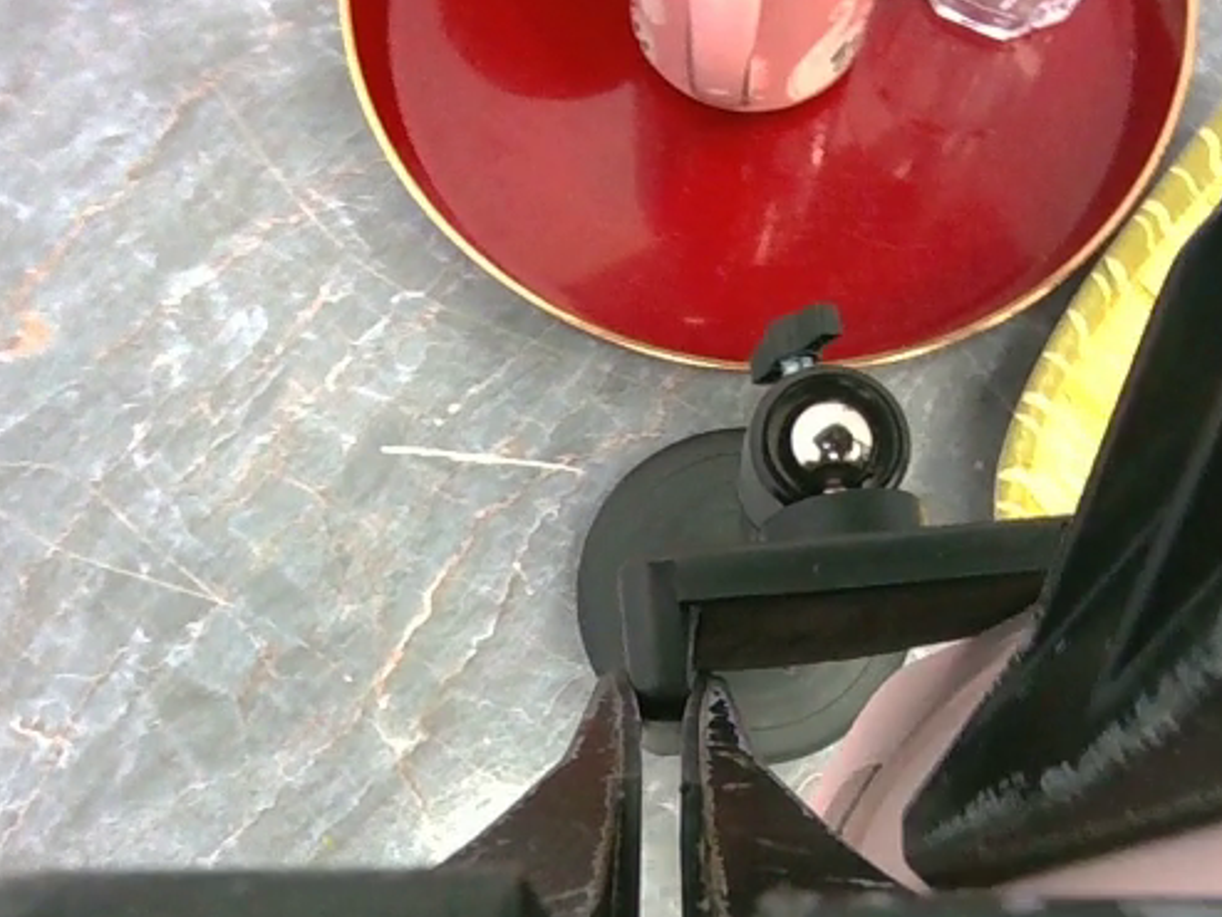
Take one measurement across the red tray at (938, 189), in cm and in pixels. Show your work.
Actual span ≈ 25.7 cm
Edge pixels: (400, 171), (1151, 171)
Span in the image = 1151 - 400 = 751 px
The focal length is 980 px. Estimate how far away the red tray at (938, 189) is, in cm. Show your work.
Depth = focal length · actual span / span in the image = 980 · 25.7 / 751 = 33.5 cm
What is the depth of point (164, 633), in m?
0.325
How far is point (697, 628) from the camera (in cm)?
13.7
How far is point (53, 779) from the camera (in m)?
0.316
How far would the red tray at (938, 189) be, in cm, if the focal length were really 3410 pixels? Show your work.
Depth = focal length · actual span / span in the image = 3410 · 25.7 / 751 = 116.7 cm
